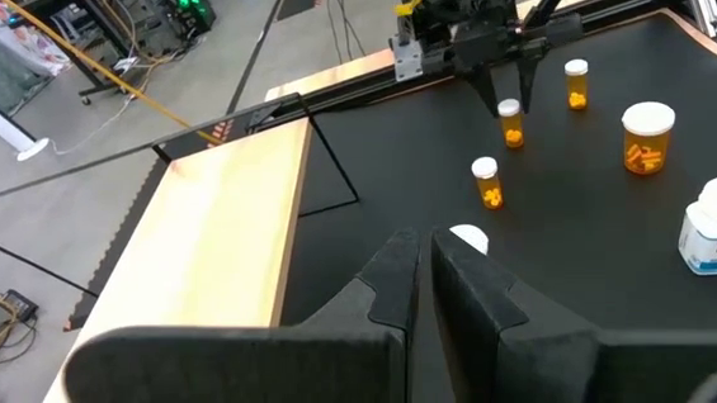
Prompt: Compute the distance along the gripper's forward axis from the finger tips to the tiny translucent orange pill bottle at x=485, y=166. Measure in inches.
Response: 13.0 in

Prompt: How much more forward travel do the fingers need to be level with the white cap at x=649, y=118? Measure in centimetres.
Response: 31.1 cm

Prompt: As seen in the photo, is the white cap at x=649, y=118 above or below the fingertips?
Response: above

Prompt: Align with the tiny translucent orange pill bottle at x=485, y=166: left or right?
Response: right

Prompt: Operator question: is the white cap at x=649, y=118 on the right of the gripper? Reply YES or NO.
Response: YES

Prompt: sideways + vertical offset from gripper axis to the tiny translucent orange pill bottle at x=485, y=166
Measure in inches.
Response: right 3.8 in, down 3.3 in

